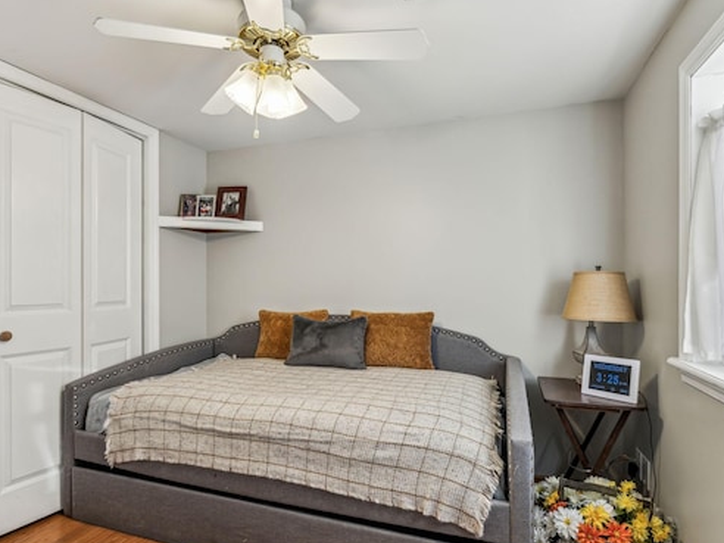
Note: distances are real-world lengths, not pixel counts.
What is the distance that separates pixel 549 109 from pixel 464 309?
1.31 meters

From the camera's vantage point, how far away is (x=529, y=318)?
2.59 m

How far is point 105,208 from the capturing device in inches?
95.9

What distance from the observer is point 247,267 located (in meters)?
3.21

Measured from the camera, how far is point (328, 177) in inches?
120

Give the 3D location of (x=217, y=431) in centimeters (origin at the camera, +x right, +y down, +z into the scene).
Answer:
(-62, 69, 173)

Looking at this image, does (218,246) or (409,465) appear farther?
(218,246)

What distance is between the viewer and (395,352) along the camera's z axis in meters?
2.60

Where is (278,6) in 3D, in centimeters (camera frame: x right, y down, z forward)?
(-26, -82, 131)

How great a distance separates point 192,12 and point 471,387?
2.06 meters

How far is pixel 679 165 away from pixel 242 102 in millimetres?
1731

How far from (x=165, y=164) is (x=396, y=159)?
1.63 m

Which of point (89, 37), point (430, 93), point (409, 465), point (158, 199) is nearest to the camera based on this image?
point (409, 465)

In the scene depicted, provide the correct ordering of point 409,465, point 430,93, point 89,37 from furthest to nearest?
point 430,93 → point 89,37 → point 409,465

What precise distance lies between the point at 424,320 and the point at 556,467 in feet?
3.82

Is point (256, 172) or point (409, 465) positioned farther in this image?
point (256, 172)

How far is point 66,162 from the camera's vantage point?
7.27 ft

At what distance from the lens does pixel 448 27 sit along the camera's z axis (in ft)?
5.75

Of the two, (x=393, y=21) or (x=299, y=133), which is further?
(x=299, y=133)

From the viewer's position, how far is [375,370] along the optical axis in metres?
2.49

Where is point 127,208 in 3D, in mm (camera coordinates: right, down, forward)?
(-1494, -399, 2600)

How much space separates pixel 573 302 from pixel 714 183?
0.88 metres

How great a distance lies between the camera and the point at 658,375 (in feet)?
6.17
